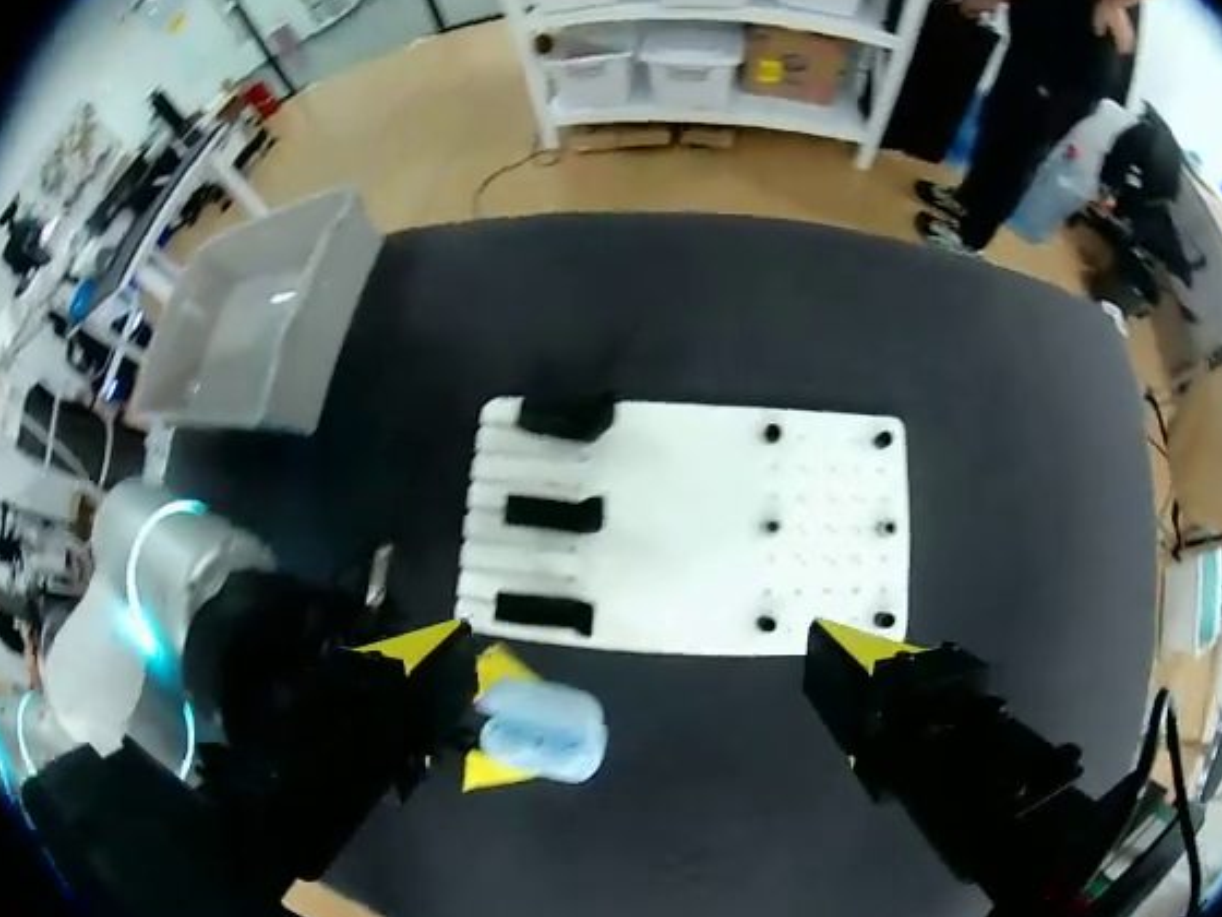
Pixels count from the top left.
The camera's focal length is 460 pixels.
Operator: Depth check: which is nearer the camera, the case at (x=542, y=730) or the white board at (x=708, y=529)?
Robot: the case
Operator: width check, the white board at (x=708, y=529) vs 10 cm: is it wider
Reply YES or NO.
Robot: YES
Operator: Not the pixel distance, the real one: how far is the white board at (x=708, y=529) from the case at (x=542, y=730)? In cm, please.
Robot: 16.5 cm
